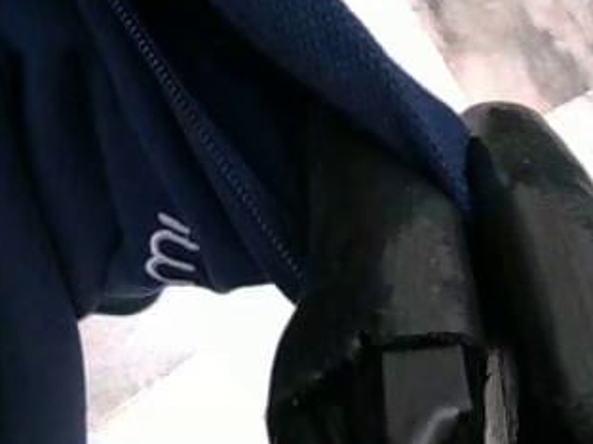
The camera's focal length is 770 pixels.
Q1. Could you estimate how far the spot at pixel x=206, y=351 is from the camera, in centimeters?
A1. Roughly 78.1 cm.

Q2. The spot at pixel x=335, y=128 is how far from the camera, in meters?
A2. Roughly 0.072 m.

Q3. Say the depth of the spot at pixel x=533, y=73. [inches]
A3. Roughly 42.4 in.

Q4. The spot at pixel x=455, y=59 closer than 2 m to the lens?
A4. Yes.

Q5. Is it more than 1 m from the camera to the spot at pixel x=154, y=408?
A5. No.

